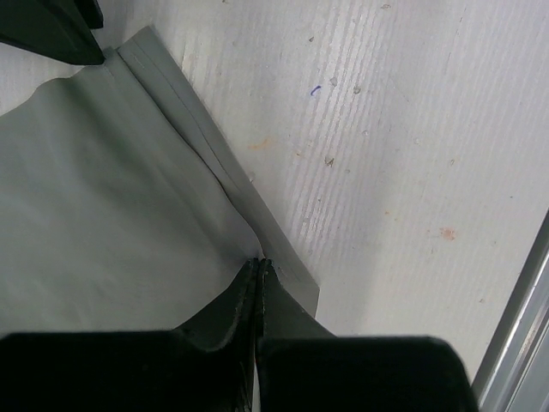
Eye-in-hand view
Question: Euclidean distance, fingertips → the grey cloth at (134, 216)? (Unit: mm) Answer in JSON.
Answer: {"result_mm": 60}

